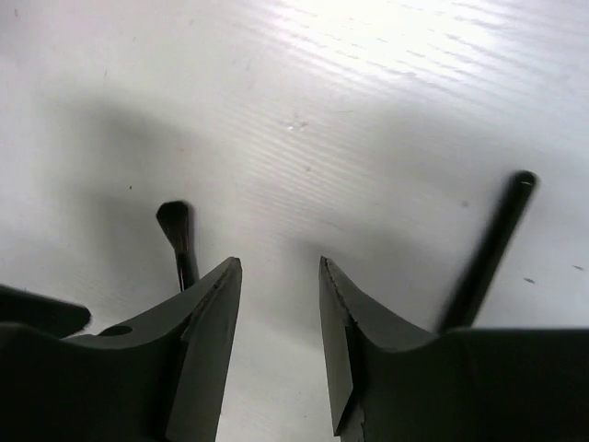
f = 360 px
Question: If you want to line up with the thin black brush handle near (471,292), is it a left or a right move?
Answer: right

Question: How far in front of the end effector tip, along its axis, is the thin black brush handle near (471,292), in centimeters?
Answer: about 1.0 cm

